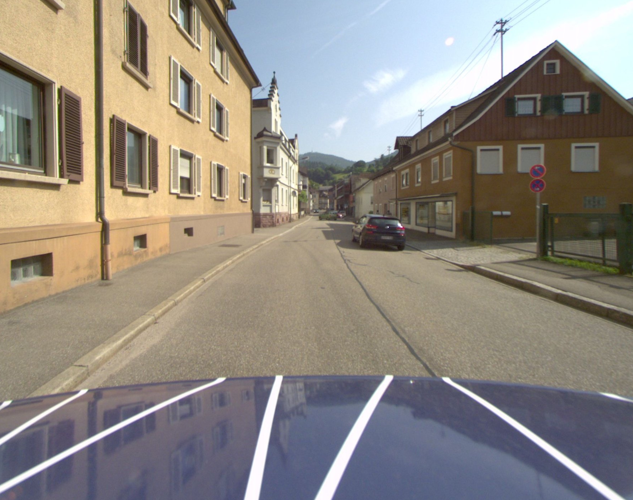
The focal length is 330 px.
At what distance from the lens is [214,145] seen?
13.4 m

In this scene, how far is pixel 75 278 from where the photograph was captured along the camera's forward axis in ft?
17.3

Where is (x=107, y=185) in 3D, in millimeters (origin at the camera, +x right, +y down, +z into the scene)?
(-4374, -1322, 6200)

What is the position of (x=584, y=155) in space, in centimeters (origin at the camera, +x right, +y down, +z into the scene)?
(1284, -470, 1704)

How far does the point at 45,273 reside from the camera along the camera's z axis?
15.0 ft

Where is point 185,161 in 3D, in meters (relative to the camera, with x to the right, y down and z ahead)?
(-4.76, -3.18, 11.00)

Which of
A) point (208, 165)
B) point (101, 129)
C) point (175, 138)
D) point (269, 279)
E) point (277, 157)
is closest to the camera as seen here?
point (101, 129)

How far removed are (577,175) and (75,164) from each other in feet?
68.0

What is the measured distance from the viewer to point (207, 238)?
12.9 meters

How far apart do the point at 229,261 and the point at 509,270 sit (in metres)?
7.89

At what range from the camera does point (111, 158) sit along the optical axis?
619cm

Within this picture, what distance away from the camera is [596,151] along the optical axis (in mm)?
17009

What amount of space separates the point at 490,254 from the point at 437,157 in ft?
29.6

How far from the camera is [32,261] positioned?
14.0ft

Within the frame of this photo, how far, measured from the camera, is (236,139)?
16729mm

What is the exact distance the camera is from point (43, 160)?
4.51 meters

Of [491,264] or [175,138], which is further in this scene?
[491,264]

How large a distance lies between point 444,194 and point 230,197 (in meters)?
12.1

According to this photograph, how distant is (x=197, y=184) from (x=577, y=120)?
18212 millimetres

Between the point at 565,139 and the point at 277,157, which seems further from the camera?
the point at 277,157

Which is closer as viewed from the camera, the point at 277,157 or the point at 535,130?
the point at 535,130

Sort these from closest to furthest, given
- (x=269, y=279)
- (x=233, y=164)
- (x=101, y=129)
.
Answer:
1. (x=101, y=129)
2. (x=269, y=279)
3. (x=233, y=164)

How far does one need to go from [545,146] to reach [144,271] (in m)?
18.8
